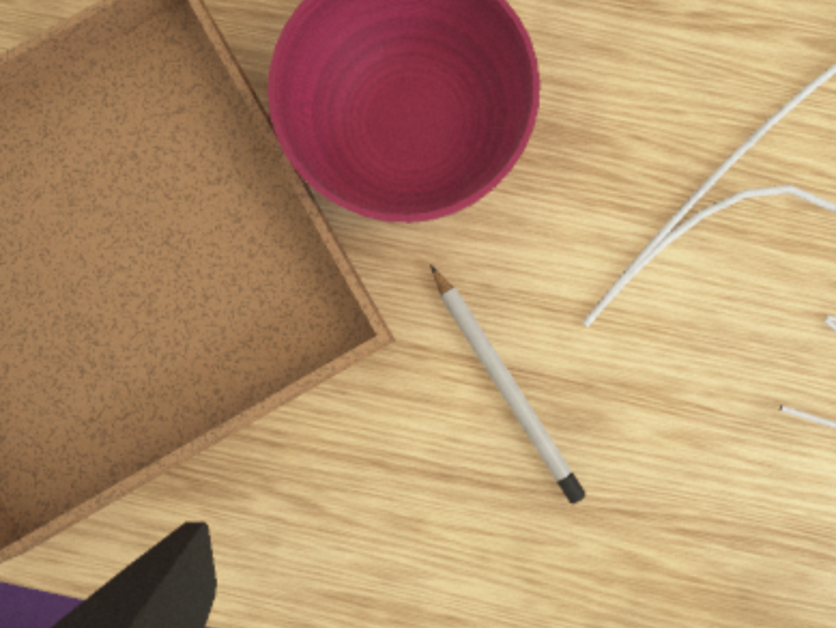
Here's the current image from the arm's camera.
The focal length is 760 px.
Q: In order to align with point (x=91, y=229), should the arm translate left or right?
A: I'm going with left.
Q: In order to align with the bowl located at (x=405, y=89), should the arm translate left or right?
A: I'm going with left.
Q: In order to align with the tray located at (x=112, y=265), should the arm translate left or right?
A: I'm going with left.
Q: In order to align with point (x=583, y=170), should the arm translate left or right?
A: I'm going with right.
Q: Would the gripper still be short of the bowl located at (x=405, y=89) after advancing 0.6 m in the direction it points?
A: No
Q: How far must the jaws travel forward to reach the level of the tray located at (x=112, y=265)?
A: Around 10.1 in forward.
